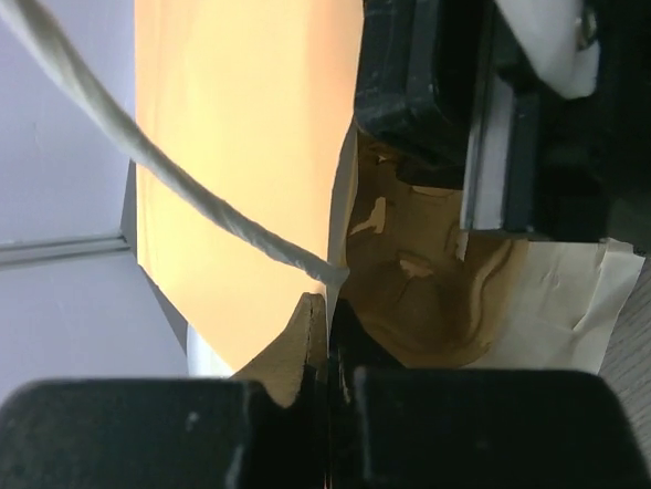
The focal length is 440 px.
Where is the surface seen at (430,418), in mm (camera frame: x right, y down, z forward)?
(8, 13, 32)

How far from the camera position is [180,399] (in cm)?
3.3

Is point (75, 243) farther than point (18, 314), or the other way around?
point (75, 243)

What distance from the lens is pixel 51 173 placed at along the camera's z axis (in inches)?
24.56

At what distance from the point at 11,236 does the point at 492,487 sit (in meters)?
0.787

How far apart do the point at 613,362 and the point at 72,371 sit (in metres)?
0.611

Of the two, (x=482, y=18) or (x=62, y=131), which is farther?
(x=62, y=131)

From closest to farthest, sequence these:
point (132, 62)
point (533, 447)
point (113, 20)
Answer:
point (533, 447)
point (113, 20)
point (132, 62)

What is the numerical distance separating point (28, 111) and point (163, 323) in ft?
1.115

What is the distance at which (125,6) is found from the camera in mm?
536

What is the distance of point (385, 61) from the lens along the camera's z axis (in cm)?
6.2

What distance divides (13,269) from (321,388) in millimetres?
737

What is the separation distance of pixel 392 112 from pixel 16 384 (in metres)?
0.643

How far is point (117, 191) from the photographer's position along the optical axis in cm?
70.2

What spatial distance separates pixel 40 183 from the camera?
2.050 feet

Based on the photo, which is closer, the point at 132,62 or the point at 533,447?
the point at 533,447

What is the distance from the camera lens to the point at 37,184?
0.623 metres

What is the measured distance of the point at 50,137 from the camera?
23.27 inches

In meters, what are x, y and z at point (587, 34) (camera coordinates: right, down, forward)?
(0.032, -0.025, 0.051)

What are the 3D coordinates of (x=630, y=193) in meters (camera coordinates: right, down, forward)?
(0.044, -0.007, 0.061)

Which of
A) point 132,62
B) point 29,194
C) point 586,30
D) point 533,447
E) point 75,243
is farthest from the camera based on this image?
point 75,243

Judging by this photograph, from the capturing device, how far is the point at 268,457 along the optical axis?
4.2 cm

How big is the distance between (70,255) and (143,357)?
220mm
